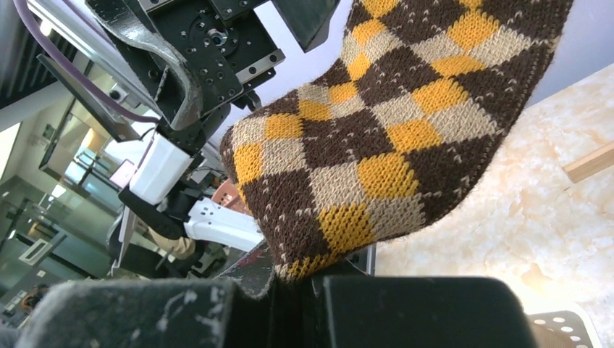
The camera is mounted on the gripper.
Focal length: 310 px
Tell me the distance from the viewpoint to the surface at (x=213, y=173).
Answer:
33.9 inches.
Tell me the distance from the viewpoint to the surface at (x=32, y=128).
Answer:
152.8 inches.
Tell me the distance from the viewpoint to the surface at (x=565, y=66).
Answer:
21.2 inches.
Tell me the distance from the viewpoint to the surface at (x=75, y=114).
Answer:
157.2 inches.
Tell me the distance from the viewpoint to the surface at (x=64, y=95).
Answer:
153.6 inches.
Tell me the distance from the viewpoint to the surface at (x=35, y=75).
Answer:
135.0 inches.
